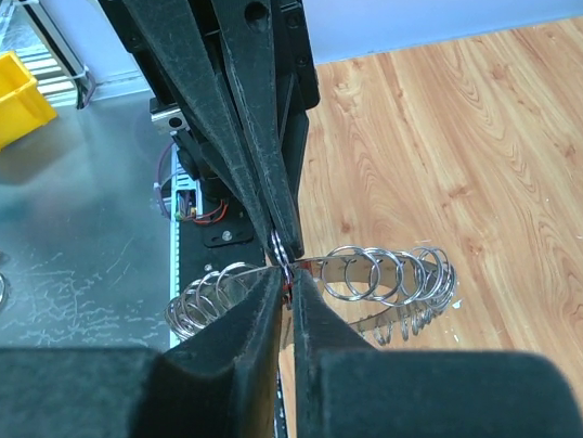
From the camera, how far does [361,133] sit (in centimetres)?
66.8

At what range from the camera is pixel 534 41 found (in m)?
0.731

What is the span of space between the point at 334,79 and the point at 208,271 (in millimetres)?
404

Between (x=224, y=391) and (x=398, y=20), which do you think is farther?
(x=398, y=20)

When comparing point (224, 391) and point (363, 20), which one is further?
point (363, 20)

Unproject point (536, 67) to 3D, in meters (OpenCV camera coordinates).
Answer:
(0.416, -0.256, 0.697)

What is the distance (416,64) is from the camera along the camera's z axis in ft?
2.411

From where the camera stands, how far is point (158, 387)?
0.123 feet

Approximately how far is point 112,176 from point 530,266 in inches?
24.60

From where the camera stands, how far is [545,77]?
26.95 inches

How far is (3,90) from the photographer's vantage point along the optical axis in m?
0.776

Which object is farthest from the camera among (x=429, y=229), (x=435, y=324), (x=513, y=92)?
(x=513, y=92)

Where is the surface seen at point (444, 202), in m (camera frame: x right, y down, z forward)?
(0.216, -0.024, 0.585)

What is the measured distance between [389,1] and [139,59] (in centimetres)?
70.5

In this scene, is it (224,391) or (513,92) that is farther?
(513,92)

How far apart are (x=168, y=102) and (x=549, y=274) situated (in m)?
0.509

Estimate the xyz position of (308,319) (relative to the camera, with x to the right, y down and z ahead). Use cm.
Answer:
(0.4, 2.3, 9.6)

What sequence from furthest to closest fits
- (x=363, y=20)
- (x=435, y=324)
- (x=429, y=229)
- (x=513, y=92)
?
(x=363, y=20)
(x=513, y=92)
(x=429, y=229)
(x=435, y=324)

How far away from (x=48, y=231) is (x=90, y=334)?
0.193 metres

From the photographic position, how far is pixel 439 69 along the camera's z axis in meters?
0.722

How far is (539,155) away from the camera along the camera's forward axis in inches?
23.84

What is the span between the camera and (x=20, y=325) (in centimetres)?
56.3

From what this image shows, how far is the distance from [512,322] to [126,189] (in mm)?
575
